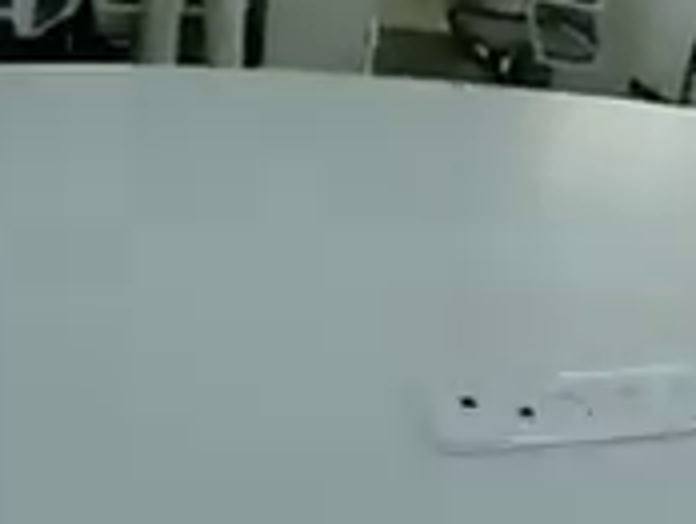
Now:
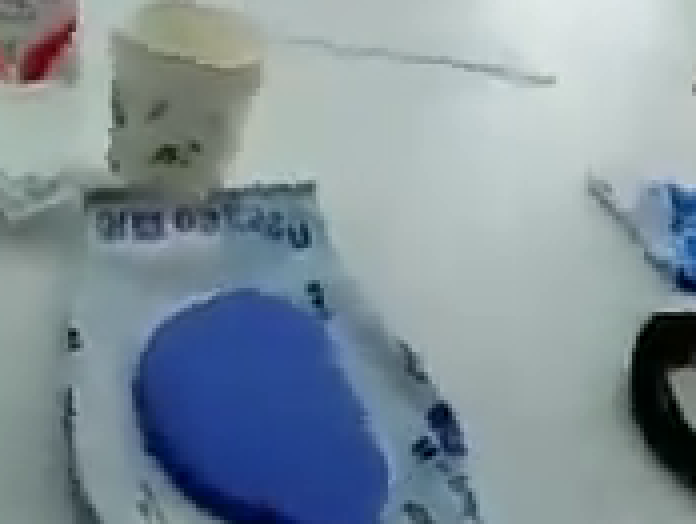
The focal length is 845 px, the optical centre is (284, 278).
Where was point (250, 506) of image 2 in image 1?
out of view
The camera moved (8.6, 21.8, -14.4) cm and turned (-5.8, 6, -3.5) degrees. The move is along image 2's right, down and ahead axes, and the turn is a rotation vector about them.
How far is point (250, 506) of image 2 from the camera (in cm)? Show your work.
Match in image 1: out of view, so can't triangulate
Depth ≈ 23.6 cm
